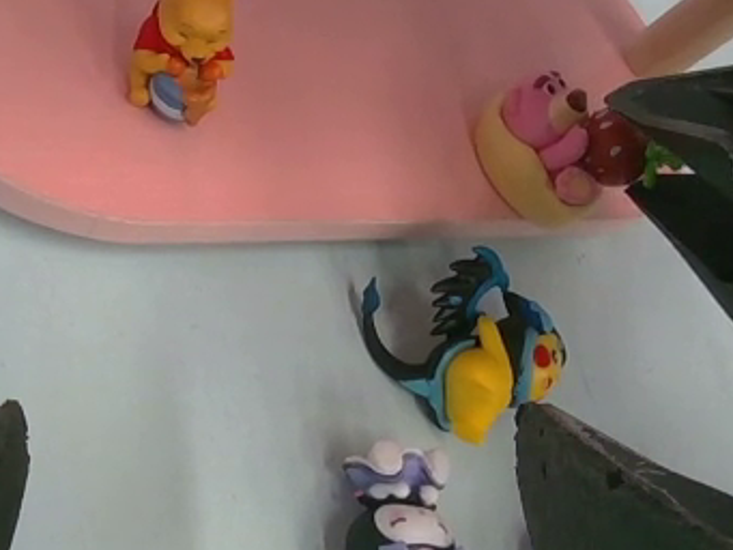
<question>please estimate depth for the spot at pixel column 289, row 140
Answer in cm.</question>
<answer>Roughly 30.3 centimetres.</answer>
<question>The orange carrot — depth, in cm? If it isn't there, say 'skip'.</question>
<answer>skip</answer>
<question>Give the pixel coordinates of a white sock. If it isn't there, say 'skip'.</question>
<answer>skip</answer>
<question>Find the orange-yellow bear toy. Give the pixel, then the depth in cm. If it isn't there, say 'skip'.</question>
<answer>column 183, row 39, 25.2 centimetres</answer>
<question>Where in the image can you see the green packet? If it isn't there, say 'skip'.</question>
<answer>skip</answer>
